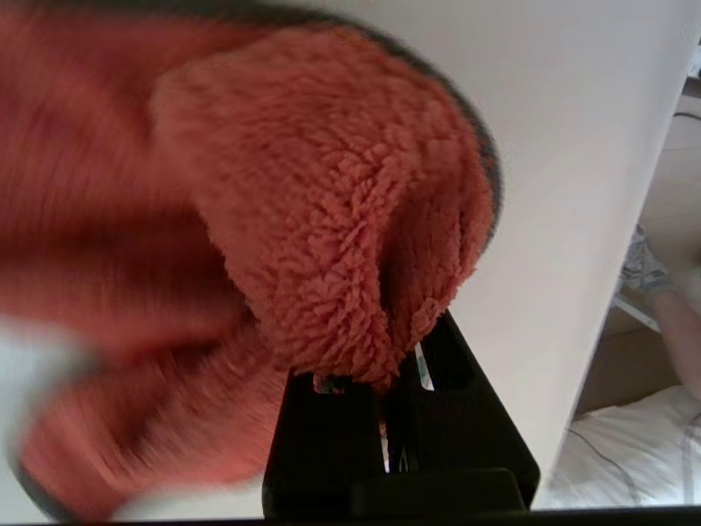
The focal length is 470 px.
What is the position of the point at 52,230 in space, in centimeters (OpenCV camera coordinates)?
(-7.7, -0.8, 11.8)

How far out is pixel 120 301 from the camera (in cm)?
12.6

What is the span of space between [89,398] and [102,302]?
0.122 ft

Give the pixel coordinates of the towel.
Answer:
(328, 218)

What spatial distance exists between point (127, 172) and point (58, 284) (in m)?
0.038

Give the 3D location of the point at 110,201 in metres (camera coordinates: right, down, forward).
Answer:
(-0.061, -0.016, 0.117)

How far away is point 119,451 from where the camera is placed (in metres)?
0.140

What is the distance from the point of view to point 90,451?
0.142 metres

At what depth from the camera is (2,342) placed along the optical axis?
0.135m

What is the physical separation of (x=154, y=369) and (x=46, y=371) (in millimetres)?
37

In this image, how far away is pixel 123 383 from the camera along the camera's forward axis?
0.139 meters

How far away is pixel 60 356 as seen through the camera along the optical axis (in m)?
0.140

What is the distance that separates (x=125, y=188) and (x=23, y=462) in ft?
0.343

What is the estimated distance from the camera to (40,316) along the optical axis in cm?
12.6

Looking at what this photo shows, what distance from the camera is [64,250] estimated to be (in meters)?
0.121
